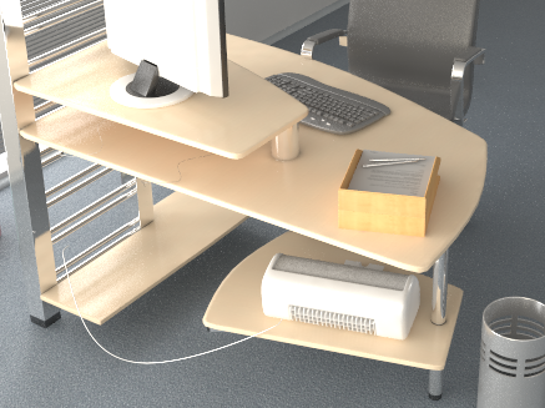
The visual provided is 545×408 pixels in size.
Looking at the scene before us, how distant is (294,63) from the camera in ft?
12.5

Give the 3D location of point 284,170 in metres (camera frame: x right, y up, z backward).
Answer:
(0.04, 0.10, -3.16)

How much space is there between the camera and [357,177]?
296 cm

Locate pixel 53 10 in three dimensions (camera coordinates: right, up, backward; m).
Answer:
(-0.67, 0.59, -3.43)

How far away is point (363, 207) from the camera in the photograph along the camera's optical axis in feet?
9.29

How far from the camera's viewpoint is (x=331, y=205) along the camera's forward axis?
298cm

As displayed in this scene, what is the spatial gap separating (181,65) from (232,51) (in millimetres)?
816

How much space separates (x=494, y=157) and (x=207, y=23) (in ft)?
6.81

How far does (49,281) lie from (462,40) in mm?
1652

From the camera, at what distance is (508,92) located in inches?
207

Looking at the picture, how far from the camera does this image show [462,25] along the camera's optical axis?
156 inches

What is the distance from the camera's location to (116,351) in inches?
145

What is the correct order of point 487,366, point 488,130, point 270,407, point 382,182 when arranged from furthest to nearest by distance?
point 488,130, point 270,407, point 487,366, point 382,182

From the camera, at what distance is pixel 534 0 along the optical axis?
6.36 meters

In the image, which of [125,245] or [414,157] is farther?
[125,245]

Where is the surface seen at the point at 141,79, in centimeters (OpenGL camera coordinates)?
(-38, 36, -323)

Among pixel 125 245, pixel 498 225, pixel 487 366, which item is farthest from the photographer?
pixel 498 225

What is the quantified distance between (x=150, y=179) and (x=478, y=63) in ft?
4.81

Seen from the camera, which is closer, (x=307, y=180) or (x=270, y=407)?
(x=307, y=180)

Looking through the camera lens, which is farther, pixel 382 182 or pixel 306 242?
pixel 306 242

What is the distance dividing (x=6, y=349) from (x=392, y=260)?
5.01 feet

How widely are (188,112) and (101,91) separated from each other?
1.00ft

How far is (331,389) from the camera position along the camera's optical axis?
11.4ft
